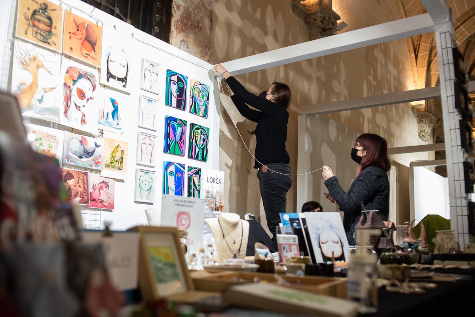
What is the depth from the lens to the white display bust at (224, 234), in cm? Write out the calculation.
Opposite edges: (223, 212), (223, 261)
True span parallel to the image plane: about 24.9 cm
Apparent span = 261 - 212 = 49 px
Focal length: about 440 px
Depth = focal length * true span / apparent span = 440 * 24.9 / 49 = 223.6 cm
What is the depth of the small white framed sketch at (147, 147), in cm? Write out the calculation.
Opposite edges: (147, 133), (145, 166)
True span parallel to the image plane: about 26.6 cm
Apparent span = sqrt((147 - 145)^2 + (166 - 133)^2) = 33 px
Depth = focal length * true span / apparent span = 440 * 26.6 / 33 = 354.7 cm
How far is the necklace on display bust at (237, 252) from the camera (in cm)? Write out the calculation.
Opposite edges: (227, 213), (240, 258)
True span parallel to the image plane: about 23.8 cm
Apparent span = sqrt((240 - 227)^2 + (258 - 213)^2) = 47 px
Depth = focal length * true span / apparent span = 440 * 23.8 / 47 = 222.8 cm
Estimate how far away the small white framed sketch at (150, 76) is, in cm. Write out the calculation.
Opposite edges: (151, 61), (149, 92)
True span parallel to the image plane: about 26.3 cm
Apparent span = sqrt((151 - 149)^2 + (92 - 61)^2) = 31 px
Depth = focal length * true span / apparent span = 440 * 26.3 / 31 = 373.3 cm
